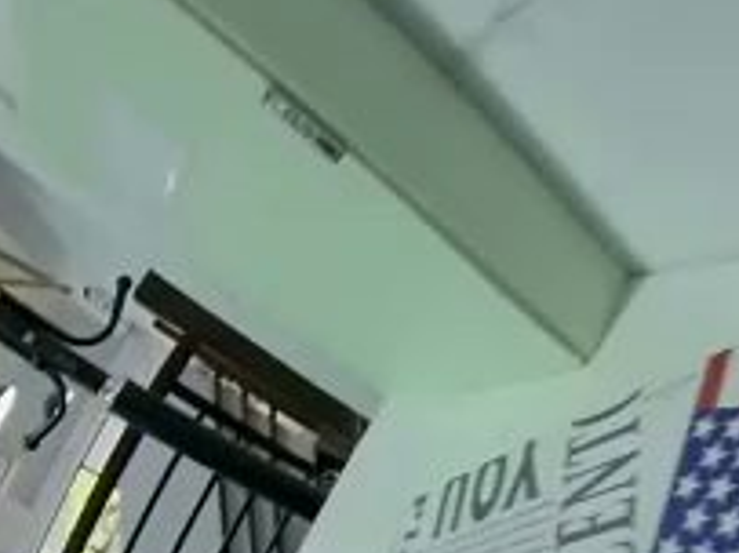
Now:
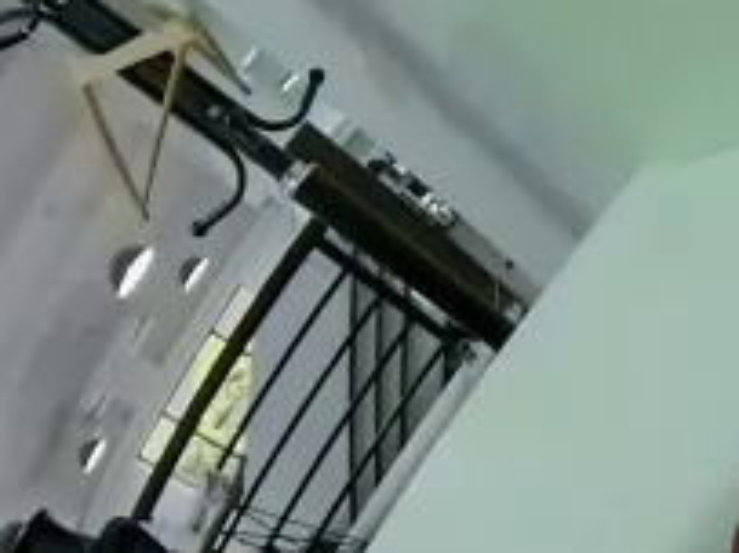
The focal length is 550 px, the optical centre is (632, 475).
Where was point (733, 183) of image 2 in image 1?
[428, 449]
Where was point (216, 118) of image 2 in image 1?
[31, 343]
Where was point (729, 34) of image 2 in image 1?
[393, 328]
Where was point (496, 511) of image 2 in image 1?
out of view
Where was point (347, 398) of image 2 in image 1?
[221, 534]
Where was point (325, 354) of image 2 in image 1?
[195, 490]
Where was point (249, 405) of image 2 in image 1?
[121, 550]
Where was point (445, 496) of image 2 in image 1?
out of view
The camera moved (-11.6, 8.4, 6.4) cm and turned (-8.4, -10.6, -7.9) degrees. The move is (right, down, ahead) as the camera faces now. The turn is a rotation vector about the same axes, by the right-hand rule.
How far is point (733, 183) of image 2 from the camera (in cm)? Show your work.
Same point in image 1: (428, 449)
Lens distortion: too large to triangulate
Estimated depth: about 28.7 cm
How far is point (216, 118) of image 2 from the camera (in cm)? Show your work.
Same point in image 1: (31, 343)
Lens distortion: too large to triangulate
Estimated depth: about 47.0 cm
